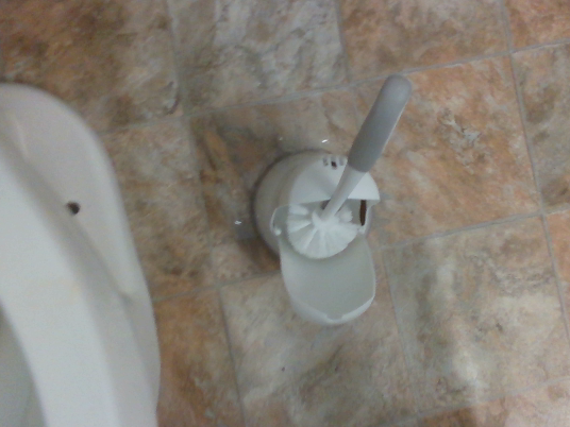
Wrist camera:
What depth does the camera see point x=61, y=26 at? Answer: Approx. 0.732 m
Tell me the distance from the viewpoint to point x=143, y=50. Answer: Approx. 0.741 m
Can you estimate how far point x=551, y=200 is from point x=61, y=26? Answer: Approx. 0.613 m
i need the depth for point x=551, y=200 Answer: Approx. 0.792 m
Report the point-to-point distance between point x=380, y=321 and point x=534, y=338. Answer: Approx. 0.192 m
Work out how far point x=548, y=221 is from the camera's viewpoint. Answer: Approx. 0.792 m
